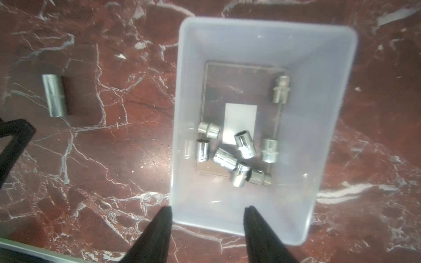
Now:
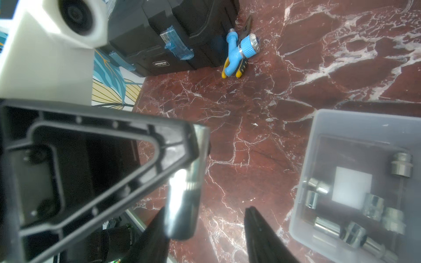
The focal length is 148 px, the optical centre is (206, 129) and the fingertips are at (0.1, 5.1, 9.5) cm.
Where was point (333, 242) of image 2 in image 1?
[224, 191]
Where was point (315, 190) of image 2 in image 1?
[206, 137]
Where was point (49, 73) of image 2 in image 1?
out of view
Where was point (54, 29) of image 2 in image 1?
out of view
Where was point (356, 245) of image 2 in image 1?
[242, 183]
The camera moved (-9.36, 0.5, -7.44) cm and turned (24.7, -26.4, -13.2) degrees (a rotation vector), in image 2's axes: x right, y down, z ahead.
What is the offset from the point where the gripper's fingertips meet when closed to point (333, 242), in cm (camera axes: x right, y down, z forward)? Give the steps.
In image 1: (224, 191)
Lens distortion: small
With the camera's turn undone = (224, 191) rotated by (-24.7, 26.4, 13.2) degrees = (293, 334)
Disparity in y = 334 - 242 = 92 px
Pixels from centre = 334 - 129 = 205 px
Depth = (focal length * move down - pixels from centre * move ahead) / disparity = (148 * 0.5 - 205 * (-7.44)) / 92 = (74 - (-1525.2)) / 92 = 1599.2 / 92 = 17.4 cm
Right of the camera: about 15.0 cm
Down from the camera: about 12.4 cm
From the fingertips = (right, down, depth) - fingertips = (15.0, 12.4, 17.4) - (0.1, 5.1, 9.5) = (14.9, 7.3, 7.9) cm
Would the fingertips close on that exact spot? no
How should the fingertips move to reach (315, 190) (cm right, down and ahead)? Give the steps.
In image 1: (206, 137)
Lens distortion: small
With the camera's turn undone = (206, 137) rotated by (-24.7, 26.4, 13.2) degrees = (274, 222)
Disparity in x = 274 - 315 = -41 px
Pixels from centre = 274 - 206 = 68 px
Depth = (focal length * move right - pixels from centre * move ahead) / disparity = (148 * (-9.36) - 68 * (-7.44)) / (-41) = (-1385.28 - (-505.92)) / (-41) = -879.36 / (-41) = 21.4 cm
Right of the camera: about 15.9 cm
Down from the camera: about 8.2 cm
From the fingertips = (right, down, depth) - fingertips = (15.9, 8.2, 21.4) - (0.1, 5.1, 9.5) = (15.8, 3.1, 11.9) cm
Would the fingertips close on that exact spot? no
